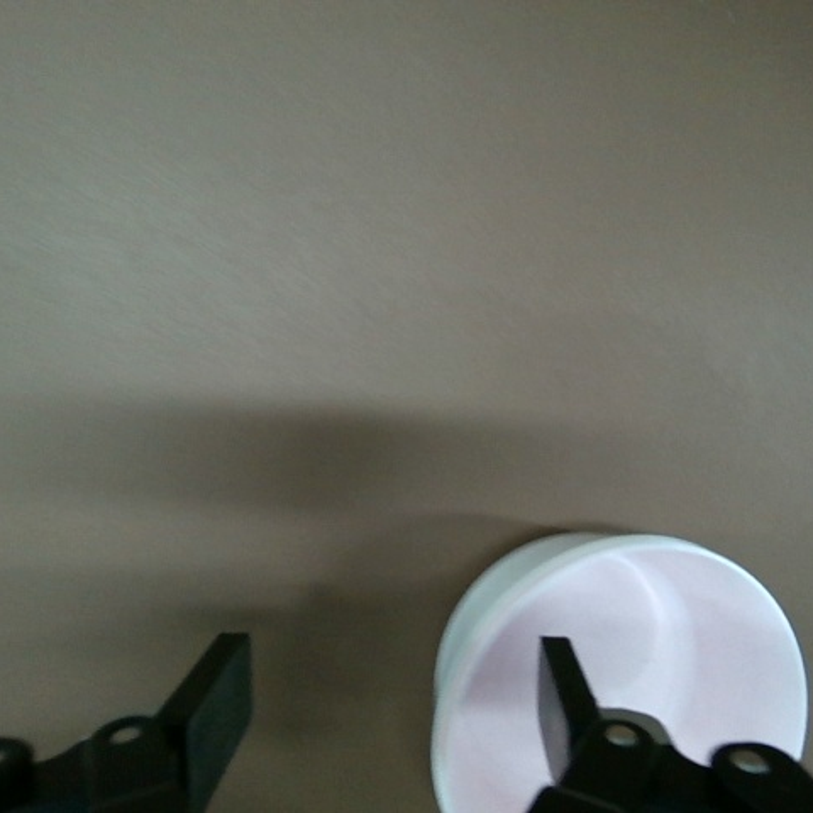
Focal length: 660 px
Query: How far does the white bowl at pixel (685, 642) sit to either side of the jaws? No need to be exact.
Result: Roughly 10 cm right.
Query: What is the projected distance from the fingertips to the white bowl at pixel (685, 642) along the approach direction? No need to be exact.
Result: Still 7 cm.
